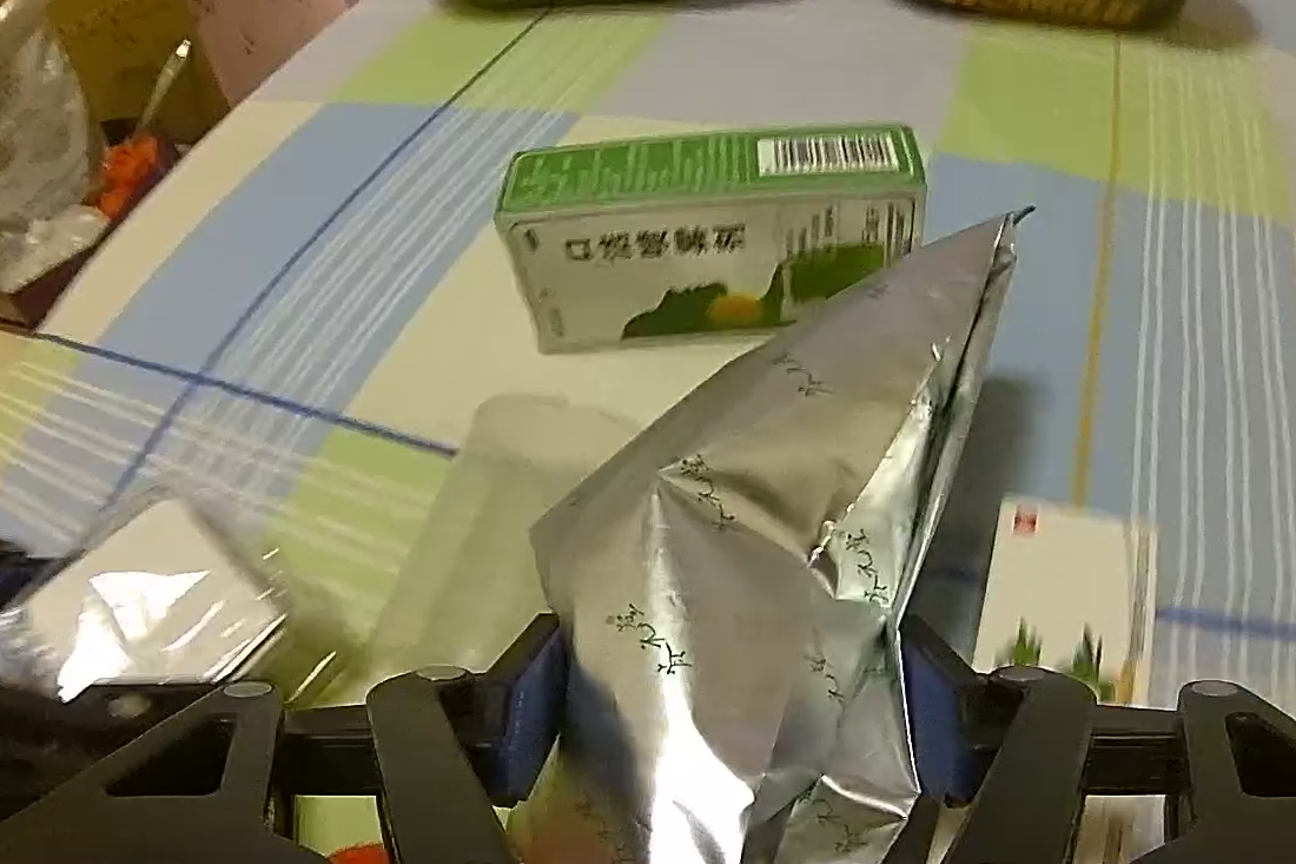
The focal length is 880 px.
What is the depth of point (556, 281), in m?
0.246
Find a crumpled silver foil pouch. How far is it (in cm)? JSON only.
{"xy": [792, 528], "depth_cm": 12.8}
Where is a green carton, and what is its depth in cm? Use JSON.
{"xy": [715, 237], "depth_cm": 23.5}
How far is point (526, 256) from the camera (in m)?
0.237
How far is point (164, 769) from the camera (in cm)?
6.7
